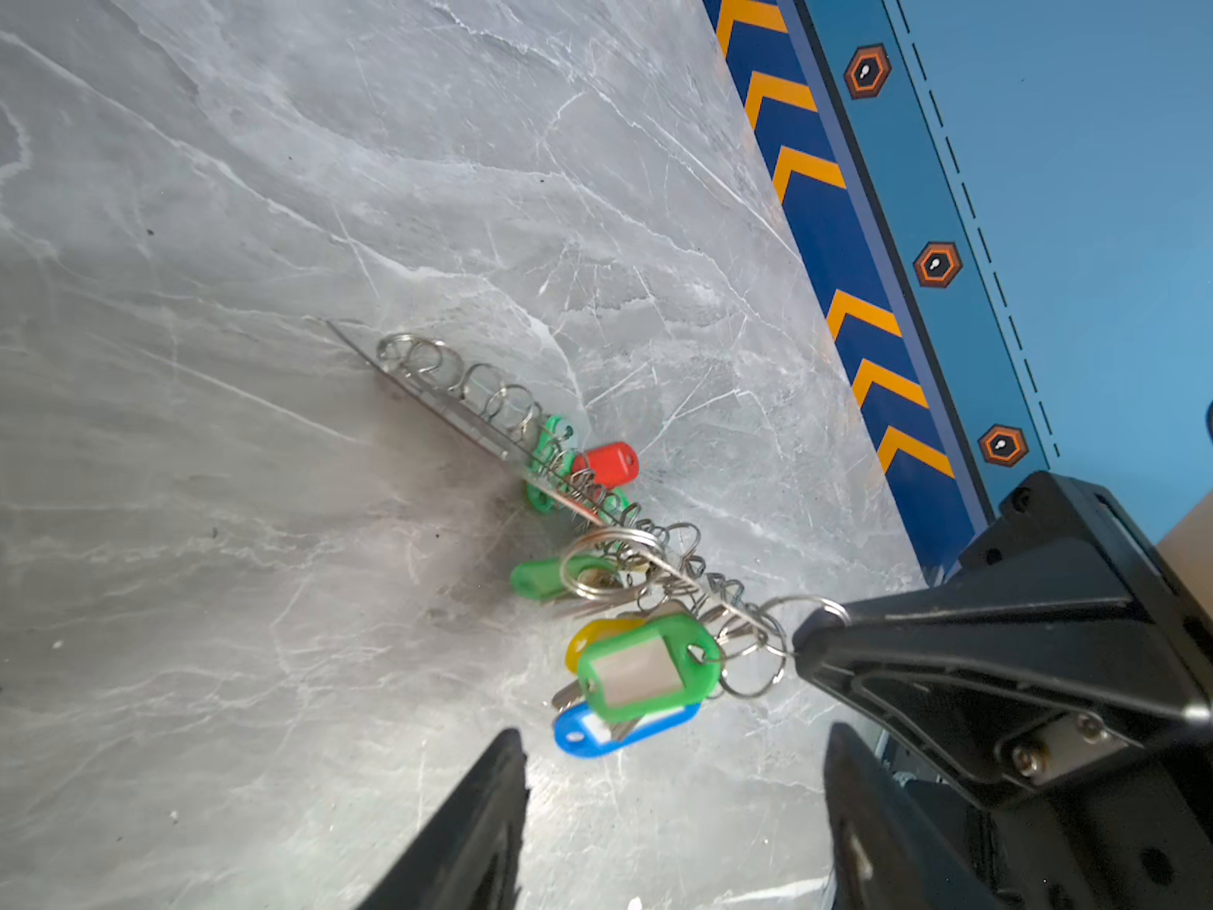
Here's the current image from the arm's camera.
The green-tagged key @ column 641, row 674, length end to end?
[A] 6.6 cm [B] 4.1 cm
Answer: [B] 4.1 cm
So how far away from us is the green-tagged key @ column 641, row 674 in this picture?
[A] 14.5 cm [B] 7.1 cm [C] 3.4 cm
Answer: [A] 14.5 cm
